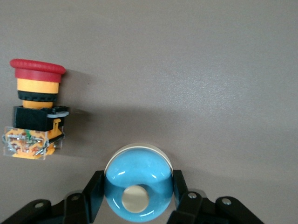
Which object, the spot at pixel column 264, row 150 or the blue bell at column 137, row 175, has more distance to the camera?
spot at pixel column 264, row 150
So how far away from us is the spot at pixel column 139, row 199 in this picture (cm)? Number only.
12.8
What is the depth value of the spot at pixel column 106, row 35 (cm)? Number only.
16.4
what depth is the spot at pixel column 70, row 146 at
I need it in cm. Number only.
16.8
How far away does the spot at pixel column 149, row 144 sit from the point where this was shot (cm)? Number only.
16.6
